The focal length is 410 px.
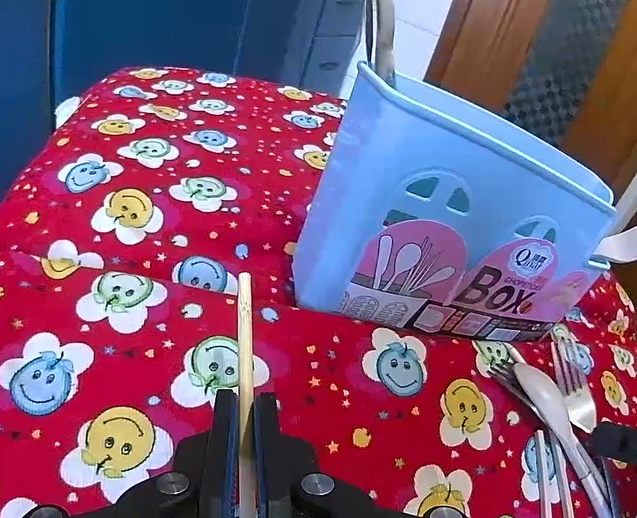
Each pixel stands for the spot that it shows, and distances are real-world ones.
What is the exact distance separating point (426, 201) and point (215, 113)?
240 mm

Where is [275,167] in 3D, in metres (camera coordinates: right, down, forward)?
(-0.029, -0.067, 0.292)

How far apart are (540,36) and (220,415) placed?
1517 mm

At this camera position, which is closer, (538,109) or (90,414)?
(90,414)

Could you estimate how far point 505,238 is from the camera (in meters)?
0.179

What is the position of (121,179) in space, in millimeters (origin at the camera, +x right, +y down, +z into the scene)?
(-117, -50, 224)

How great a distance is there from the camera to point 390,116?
5.83 inches

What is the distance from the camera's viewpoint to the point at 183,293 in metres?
0.184

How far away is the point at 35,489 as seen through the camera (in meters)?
0.098

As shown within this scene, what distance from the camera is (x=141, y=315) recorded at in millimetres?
166

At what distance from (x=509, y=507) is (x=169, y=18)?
76.3 cm

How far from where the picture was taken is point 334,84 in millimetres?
1450

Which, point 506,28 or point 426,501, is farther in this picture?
point 506,28

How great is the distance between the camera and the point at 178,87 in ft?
1.199

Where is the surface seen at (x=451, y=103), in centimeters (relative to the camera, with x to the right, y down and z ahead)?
(7.3, -8.2, 20.0)

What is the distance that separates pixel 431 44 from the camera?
132.0 cm

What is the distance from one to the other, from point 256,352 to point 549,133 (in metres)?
1.491

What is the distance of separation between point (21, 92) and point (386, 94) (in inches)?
20.42

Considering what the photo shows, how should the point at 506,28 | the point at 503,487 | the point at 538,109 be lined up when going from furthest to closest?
the point at 538,109 → the point at 506,28 → the point at 503,487

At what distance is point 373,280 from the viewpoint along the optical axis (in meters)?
0.191

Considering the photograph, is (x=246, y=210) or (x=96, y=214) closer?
(x=96, y=214)

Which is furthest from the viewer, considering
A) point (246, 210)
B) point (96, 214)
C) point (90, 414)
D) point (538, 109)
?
point (538, 109)

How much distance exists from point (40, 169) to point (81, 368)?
15.0 cm
